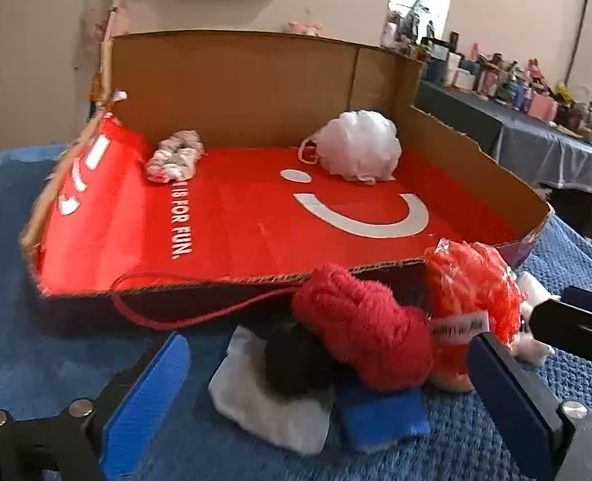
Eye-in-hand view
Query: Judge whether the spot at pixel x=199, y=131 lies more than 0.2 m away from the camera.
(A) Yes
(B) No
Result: A
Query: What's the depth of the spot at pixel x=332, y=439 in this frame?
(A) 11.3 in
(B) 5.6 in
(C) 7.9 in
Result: B
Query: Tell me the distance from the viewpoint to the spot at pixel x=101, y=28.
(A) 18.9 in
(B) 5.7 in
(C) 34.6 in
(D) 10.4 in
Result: C
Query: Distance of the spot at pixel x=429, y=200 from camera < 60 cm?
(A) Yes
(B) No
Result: A
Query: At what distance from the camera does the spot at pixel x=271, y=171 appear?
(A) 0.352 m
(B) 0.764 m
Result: A
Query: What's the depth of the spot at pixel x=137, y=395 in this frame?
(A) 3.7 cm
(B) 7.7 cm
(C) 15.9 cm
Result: B
